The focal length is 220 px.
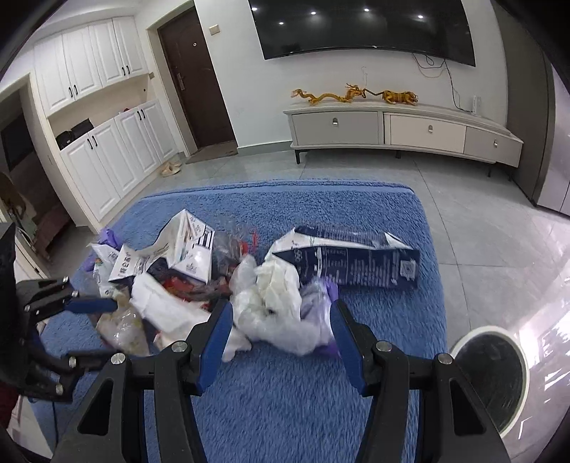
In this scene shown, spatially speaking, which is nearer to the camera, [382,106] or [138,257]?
[138,257]

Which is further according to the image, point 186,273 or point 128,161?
point 128,161

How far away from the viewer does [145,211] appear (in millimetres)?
398

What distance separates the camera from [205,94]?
6.559ft

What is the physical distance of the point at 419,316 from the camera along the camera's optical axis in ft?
0.487

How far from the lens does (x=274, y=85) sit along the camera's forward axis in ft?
4.347

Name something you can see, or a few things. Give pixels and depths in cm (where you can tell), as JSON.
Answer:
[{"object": "tiled floor", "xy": [480, 221]}, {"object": "low TV cabinet", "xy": [402, 128], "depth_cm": 109.1}, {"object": "dark blue carton", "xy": [356, 259], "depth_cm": 17.5}, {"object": "round white bin", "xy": [491, 377]}]

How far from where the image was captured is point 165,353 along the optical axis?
0.070 metres

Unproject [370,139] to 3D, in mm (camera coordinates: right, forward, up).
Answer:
(578, 1220, 703)

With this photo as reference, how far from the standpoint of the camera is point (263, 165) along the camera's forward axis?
1.604 metres

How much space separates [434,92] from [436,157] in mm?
526

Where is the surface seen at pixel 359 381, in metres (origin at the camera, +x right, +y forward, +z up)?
(0.028, 0.065, -0.049)

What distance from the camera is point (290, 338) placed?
0.137 meters

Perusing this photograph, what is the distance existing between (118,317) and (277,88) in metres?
1.741

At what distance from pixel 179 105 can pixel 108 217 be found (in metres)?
1.623

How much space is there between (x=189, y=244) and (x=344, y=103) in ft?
4.759

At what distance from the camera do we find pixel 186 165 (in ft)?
7.096

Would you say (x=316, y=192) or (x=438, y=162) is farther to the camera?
(x=438, y=162)
